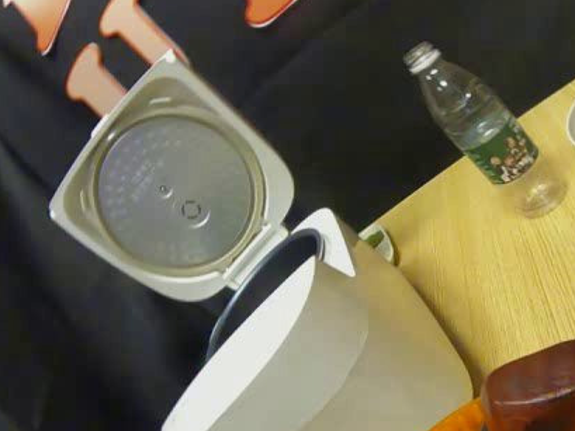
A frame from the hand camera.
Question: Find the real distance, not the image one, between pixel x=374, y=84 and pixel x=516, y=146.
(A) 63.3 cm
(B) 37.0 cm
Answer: (B) 37.0 cm

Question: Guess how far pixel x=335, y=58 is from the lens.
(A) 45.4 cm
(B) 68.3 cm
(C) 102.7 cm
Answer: (B) 68.3 cm

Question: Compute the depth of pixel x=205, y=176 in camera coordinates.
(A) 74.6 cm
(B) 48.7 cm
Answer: (B) 48.7 cm

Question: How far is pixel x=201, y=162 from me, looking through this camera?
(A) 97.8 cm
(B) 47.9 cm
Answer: (B) 47.9 cm

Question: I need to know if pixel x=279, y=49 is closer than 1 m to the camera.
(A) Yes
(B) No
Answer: (A) Yes

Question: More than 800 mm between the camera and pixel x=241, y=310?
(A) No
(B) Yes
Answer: (A) No

